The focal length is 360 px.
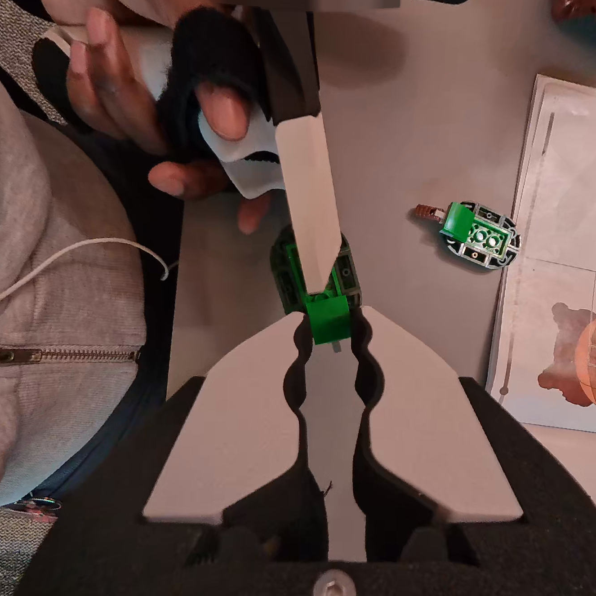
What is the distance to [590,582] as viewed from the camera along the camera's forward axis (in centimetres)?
4.4

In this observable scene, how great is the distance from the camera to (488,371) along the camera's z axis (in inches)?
7.64

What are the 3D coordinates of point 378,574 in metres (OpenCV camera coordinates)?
(0.012, 0.040, 0.045)

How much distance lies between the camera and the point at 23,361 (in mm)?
201

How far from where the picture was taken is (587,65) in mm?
212

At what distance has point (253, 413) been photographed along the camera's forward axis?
0.081m

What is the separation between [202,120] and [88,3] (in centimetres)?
6.6

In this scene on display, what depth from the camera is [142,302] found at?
0.870 ft

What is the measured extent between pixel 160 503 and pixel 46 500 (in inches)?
12.24

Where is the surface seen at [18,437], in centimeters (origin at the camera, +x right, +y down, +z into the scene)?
(-15.6, 8.3, 21.5)

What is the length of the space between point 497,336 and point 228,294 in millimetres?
155

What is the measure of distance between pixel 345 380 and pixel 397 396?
0.121m

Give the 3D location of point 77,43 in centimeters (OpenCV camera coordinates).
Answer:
(-8.0, -9.1, 16.1)

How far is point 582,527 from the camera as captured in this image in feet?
0.167

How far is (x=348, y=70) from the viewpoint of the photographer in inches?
8.48

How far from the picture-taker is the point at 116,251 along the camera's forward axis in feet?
0.837
